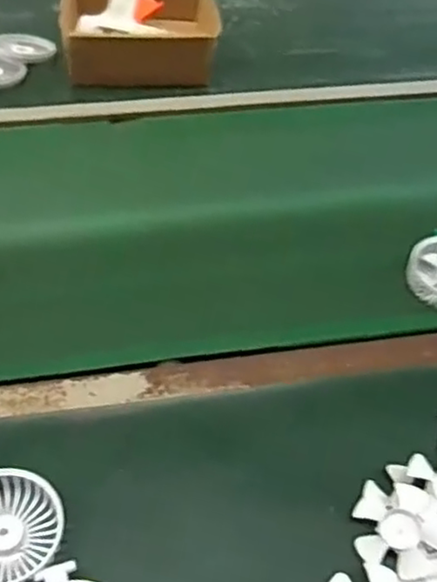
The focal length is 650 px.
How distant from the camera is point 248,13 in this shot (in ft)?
3.658

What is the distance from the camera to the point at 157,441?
1.856 feet

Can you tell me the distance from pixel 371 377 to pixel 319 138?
1.227ft

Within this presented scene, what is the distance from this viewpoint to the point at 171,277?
2.642 feet

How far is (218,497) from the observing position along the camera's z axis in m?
0.544

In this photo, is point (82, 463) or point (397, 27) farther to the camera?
point (397, 27)

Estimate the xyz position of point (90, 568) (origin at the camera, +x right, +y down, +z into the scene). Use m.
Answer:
(-0.102, 0.222, 0.497)

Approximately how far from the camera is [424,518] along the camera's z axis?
0.515 metres

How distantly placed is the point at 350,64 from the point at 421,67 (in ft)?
0.349

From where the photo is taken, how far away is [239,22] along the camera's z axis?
3.653 ft

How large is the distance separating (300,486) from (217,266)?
33.5cm

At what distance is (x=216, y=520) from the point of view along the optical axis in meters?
0.534

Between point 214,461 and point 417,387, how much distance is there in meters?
0.204

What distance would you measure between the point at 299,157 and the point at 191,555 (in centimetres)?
53.2

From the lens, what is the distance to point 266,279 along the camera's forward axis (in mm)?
788

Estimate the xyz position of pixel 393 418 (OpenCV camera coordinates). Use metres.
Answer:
(0.157, 0.117, 0.591)

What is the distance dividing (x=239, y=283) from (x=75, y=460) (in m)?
0.332

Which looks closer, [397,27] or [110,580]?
[110,580]

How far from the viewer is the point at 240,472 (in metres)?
0.555

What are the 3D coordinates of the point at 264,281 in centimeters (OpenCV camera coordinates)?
(5.3, -0.9, 78.7)
